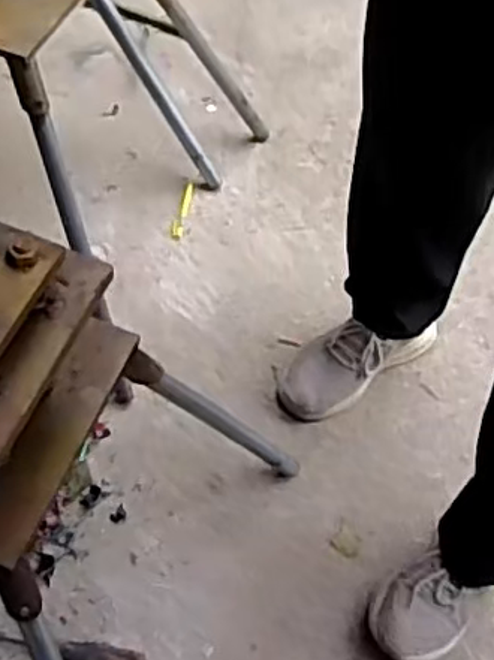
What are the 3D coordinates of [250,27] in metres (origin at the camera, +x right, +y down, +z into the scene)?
(0.006, -0.577, 1.727)

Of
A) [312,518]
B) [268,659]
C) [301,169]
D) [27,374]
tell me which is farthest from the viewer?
[301,169]

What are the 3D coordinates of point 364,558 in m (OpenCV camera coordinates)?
(0.150, 0.292, 1.082)

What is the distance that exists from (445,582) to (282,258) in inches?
23.46

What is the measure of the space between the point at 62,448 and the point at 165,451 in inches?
15.41

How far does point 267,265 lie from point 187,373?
0.885ft

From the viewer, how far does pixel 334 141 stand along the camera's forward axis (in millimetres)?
1556

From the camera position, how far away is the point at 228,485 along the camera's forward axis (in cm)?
112.7

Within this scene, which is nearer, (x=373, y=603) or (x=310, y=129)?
(x=373, y=603)

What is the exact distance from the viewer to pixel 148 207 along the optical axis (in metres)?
1.414

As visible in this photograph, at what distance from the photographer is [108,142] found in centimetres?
148.5

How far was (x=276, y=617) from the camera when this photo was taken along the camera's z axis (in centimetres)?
102.0

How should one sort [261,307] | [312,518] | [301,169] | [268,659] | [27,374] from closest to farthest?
[27,374], [268,659], [312,518], [261,307], [301,169]

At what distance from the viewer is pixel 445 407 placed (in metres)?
1.242

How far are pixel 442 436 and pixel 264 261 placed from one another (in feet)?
1.295

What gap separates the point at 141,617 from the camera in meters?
1.009

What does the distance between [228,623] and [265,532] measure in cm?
13.1

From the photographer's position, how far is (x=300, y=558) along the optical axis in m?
1.069

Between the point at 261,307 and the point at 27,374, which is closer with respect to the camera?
the point at 27,374

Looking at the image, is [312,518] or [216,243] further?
[216,243]

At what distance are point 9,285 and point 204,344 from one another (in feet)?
1.977

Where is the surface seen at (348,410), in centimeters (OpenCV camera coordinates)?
(14.3, 11.5, 122.0)

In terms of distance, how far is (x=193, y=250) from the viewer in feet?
4.538
